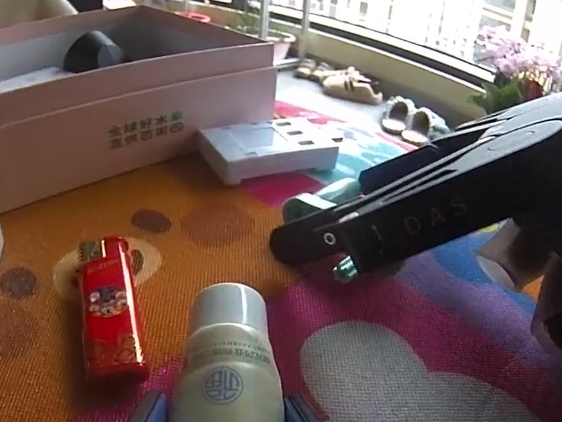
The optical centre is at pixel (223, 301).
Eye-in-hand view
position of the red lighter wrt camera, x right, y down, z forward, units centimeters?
[-4.3, 1.0, 19.2]
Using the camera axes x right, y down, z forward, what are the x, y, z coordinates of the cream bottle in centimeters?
[0.2, 2.9, 12.8]
